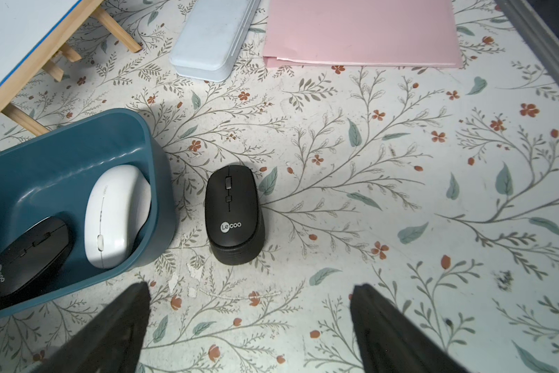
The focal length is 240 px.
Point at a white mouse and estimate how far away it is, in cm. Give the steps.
Location: (119, 203)
Edges: (87, 203), (140, 228)
Span in pixels = sqrt((140 - 87)^2 + (228 - 203)^2) = 59 px
Physical span ≈ 6.2 cm
Distance = focal length * physical span / span in pixels = 240 * 6.2 / 59 = 25.2 cm
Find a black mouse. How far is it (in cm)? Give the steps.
Location: (233, 216)
Edges: (223, 167), (242, 263)
Span in pixels = sqrt((242 - 223)^2 + (263 - 167)^2) = 98 px
Physical span ≈ 9.7 cm
Distance = focal length * physical span / span in pixels = 240 * 9.7 / 98 = 23.8 cm
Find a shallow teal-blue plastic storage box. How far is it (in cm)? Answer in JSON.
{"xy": [35, 181], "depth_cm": 31.3}
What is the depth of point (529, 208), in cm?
21.8
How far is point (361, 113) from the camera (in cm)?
28.3
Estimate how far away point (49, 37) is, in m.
0.29
